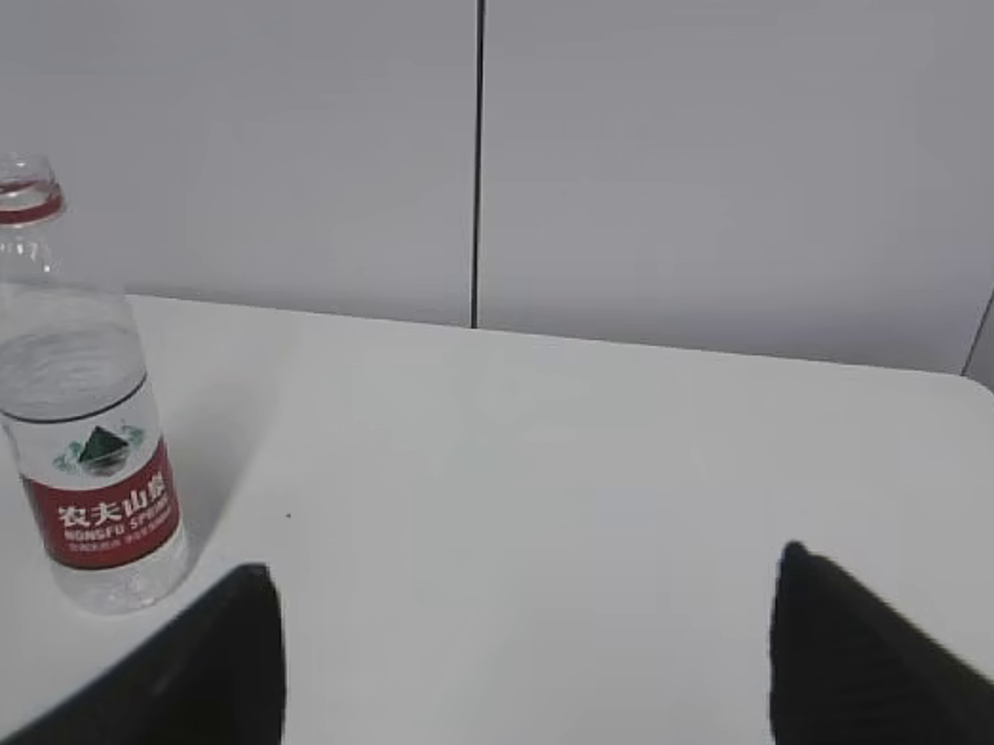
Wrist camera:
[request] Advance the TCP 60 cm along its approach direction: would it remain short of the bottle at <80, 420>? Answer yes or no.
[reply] No.
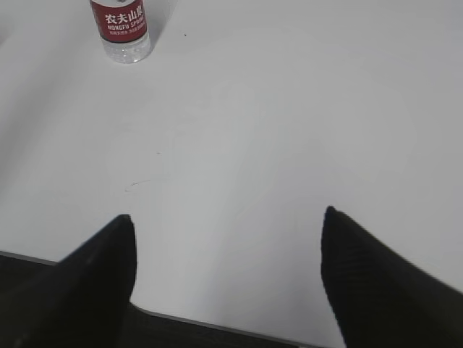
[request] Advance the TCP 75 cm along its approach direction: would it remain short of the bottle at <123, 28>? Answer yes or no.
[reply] No.
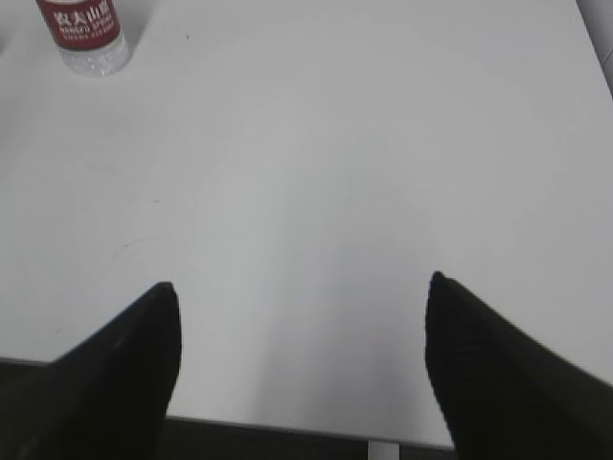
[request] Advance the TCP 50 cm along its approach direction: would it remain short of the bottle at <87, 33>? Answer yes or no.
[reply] No.
